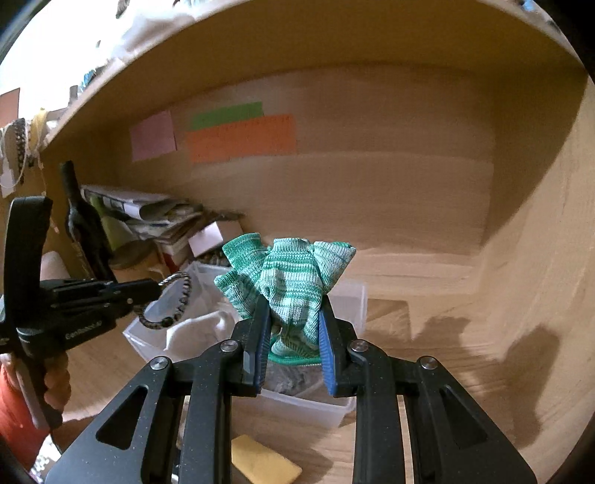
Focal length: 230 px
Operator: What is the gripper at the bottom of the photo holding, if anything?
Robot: A green-and-white knit glove
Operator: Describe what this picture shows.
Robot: A black gripper holds up a bunched knit item over a clear plastic bin in a wooden space, with a second black gripper tool held by a hand at the left and bottles and papers behind it.
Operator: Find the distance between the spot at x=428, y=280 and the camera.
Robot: About 35.2 cm.
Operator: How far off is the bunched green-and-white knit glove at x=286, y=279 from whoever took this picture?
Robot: About 11.3 cm.
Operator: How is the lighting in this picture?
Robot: The scene is lit well enough to see clearly, with a bright area at the upper left and shadows cast on the wooden surfaces at the right.
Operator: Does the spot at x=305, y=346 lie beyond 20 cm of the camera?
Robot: Nope.
